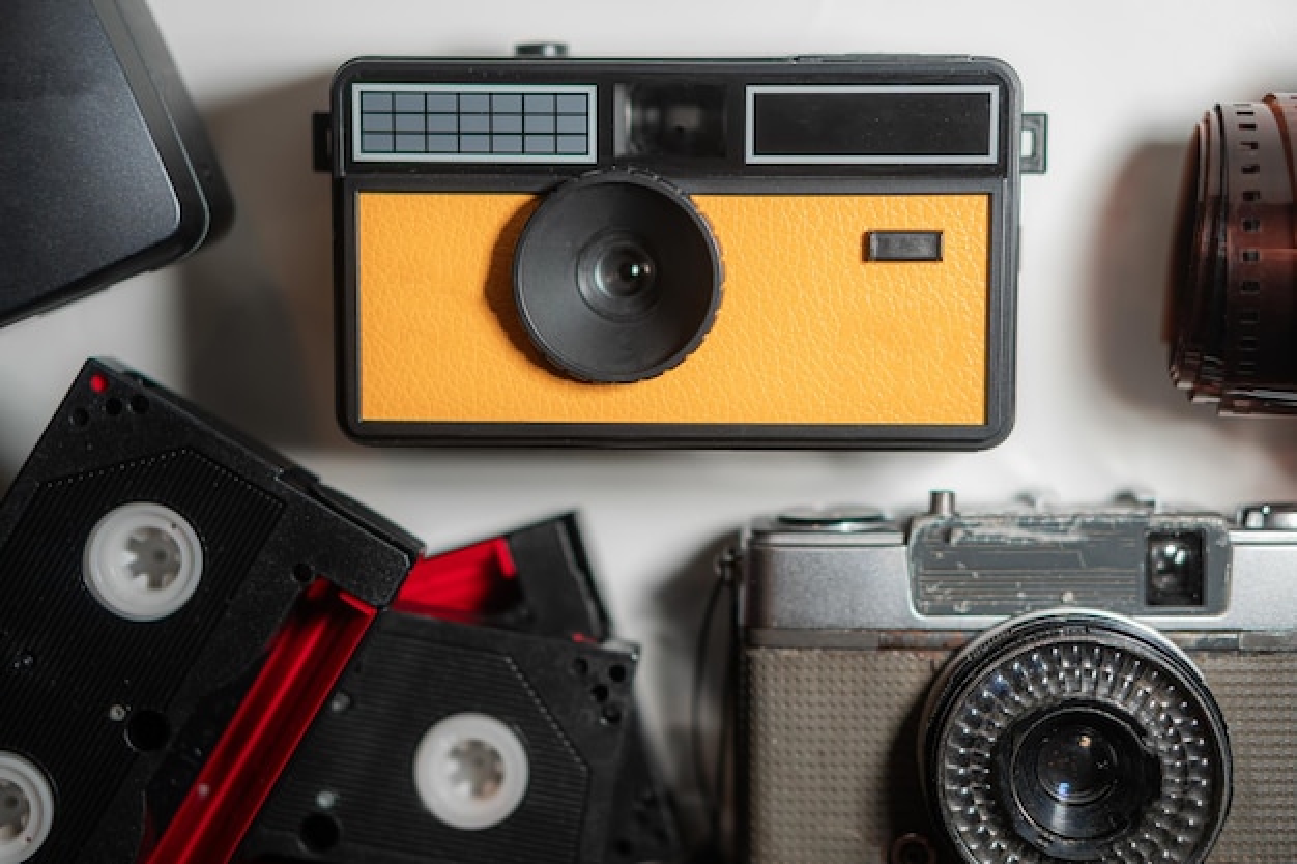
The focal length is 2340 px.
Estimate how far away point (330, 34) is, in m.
0.432
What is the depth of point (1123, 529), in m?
0.389
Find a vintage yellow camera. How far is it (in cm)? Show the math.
Position in the image: (676, 249)
Endpoints: (340, 249), (1012, 249)
Apparent size = 1012 - 340 = 672 px
True size: about 11.3 cm
Depth = focal length * true size / apparent size = 2340 * 11.3 / 672 = 39.3 cm
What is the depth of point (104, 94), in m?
0.400
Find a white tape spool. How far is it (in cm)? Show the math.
Position in the image: (143, 562)
Endpoints: (83, 564), (202, 558)
Apparent size = sqrt((202 - 83)^2 + (564 - 558)^2) = 119 px
True size: about 2.0 cm
Depth = focal length * true size / apparent size = 2340 * 2.0 / 119 = 39.3 cm
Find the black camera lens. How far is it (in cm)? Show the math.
Position in the image: (616, 278)
Endpoints: (599, 380), (635, 173)
Apparent size = sqrt((635 - 599)^2 + (380 - 173)^2) = 210 px
True size: about 3.6 cm
Depth = focal length * true size / apparent size = 2340 * 3.6 / 210 = 40.1 cm
